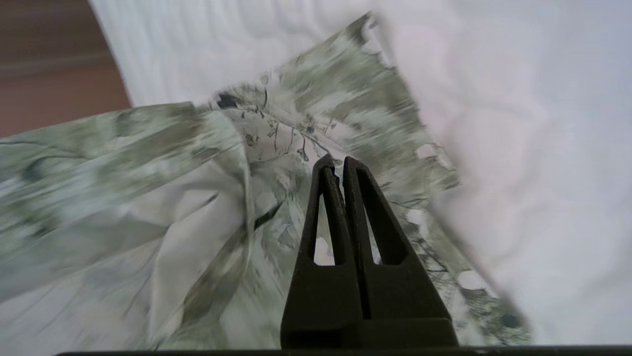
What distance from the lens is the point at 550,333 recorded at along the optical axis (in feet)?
0.808

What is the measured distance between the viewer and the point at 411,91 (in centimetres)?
26.1

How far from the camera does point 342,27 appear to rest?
0.287 m

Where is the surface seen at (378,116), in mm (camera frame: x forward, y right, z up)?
(264, 51, 52)

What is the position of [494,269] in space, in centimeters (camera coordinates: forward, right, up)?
(27.2, 15.5, -7.8)

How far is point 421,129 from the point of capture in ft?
0.851

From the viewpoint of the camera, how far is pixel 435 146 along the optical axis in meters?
0.261

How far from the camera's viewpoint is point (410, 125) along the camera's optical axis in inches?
10.23

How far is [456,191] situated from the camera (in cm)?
28.3

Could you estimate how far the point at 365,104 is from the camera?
0.266m
